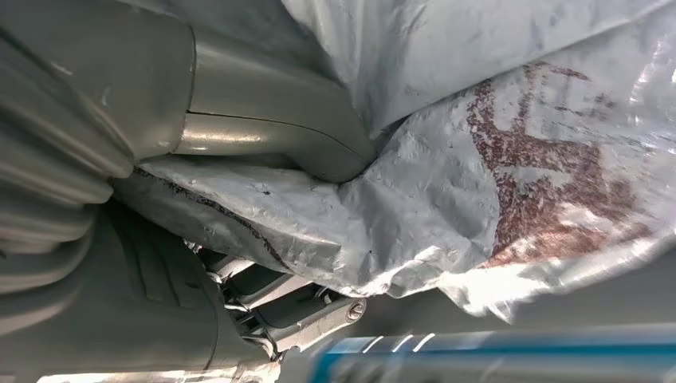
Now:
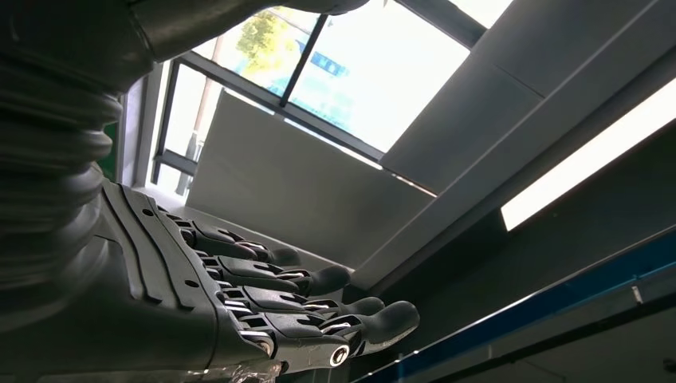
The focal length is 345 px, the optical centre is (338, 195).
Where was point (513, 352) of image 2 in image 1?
out of view
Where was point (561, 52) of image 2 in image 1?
out of view
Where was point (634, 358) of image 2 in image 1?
out of view
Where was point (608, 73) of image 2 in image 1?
out of view
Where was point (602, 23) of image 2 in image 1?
out of view
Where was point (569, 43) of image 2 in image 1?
out of view
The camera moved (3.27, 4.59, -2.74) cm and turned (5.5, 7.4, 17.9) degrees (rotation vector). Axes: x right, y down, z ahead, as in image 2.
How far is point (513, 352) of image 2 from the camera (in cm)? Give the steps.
In image 1: out of view, so can't triangulate
Depth ≈ 188.6 cm
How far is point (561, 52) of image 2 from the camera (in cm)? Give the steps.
In image 1: out of view, so can't triangulate
Depth ≈ 209.6 cm
